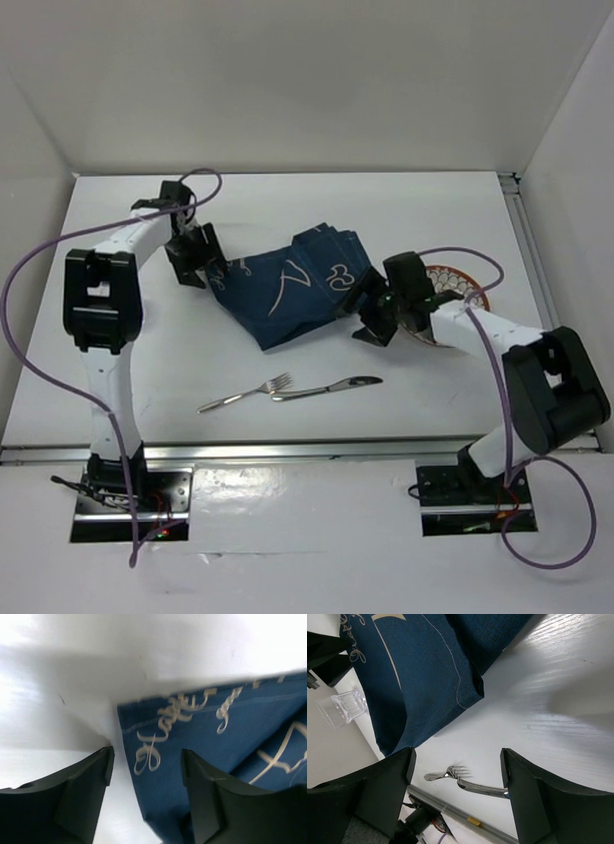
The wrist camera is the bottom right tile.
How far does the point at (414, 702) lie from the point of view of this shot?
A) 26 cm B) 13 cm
A
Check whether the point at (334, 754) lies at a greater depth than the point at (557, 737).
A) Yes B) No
A
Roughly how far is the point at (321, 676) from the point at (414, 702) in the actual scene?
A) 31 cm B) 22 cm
B
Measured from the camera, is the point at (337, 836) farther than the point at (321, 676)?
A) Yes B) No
B
